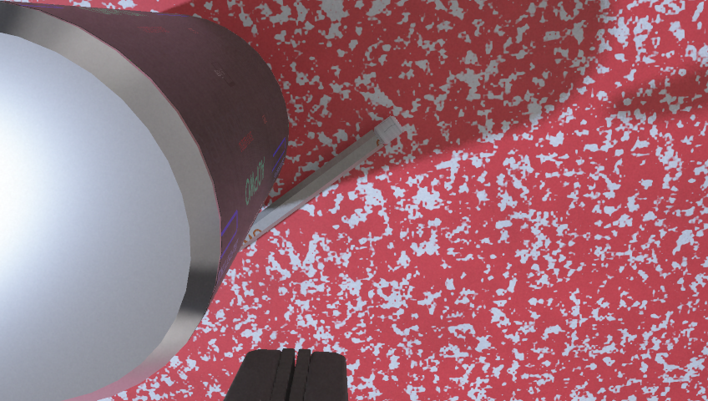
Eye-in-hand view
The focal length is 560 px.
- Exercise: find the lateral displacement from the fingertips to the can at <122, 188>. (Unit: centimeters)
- Left 2.6 centimeters
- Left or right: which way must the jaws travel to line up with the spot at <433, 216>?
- Right
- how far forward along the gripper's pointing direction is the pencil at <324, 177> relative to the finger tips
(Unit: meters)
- 0.098 meters
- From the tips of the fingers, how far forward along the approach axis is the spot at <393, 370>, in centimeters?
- 10.4 centimeters
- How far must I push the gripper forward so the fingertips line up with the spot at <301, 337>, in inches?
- 4.1 inches
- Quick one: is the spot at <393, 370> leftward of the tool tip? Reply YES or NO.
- NO
